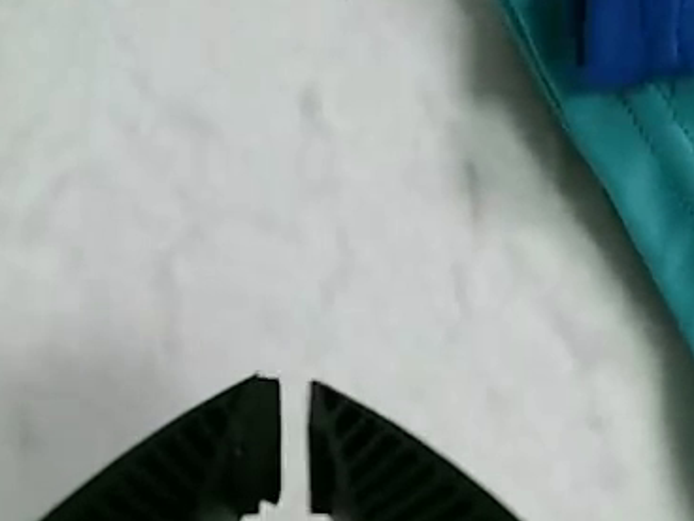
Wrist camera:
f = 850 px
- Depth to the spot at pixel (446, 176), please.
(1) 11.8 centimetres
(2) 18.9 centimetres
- 2
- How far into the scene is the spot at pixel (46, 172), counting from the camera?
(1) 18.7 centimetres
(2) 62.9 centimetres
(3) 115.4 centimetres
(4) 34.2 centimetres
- 1
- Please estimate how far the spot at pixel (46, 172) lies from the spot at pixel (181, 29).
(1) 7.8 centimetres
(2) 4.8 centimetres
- 2
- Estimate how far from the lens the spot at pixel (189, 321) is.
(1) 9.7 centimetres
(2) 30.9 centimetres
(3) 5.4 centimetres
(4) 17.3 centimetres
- 4
